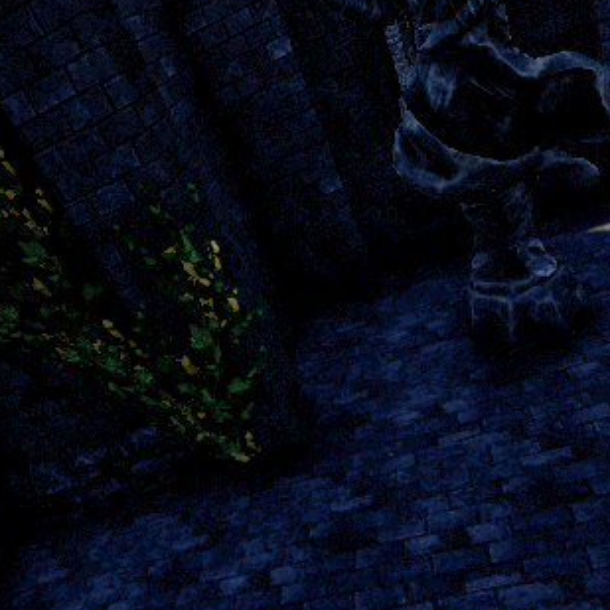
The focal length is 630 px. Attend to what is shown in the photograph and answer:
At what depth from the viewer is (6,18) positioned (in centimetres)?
422

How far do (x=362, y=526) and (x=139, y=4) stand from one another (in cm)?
510

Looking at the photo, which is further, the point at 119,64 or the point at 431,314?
the point at 431,314

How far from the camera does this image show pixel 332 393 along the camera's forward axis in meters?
6.46

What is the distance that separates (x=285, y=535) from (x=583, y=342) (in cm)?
307

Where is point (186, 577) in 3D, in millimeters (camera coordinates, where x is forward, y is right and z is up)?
(4851, -977, -2250)

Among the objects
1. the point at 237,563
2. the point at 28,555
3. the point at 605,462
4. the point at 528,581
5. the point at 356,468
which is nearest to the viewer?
the point at 528,581

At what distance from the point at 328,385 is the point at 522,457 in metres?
2.40

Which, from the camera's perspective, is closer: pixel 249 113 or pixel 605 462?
pixel 605 462

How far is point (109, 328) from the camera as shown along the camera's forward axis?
511 centimetres

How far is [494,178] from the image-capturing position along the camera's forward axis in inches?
215

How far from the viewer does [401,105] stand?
212 inches

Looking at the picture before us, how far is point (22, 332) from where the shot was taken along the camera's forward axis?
5.31 m

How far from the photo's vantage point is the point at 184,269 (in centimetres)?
485

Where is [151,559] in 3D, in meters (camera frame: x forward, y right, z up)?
(5.21, -1.36, -2.26)

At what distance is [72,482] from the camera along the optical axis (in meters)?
6.06

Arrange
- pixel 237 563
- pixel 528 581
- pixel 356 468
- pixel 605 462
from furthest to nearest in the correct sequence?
pixel 356 468 > pixel 237 563 > pixel 605 462 > pixel 528 581

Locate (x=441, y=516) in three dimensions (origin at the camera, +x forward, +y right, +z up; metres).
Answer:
(4.45, 0.99, -1.55)

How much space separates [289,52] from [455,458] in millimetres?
4553

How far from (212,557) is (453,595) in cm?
207

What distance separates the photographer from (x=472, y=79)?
5072mm

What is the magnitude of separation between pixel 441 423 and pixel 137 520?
3023 mm

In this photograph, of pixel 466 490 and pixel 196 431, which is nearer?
pixel 466 490
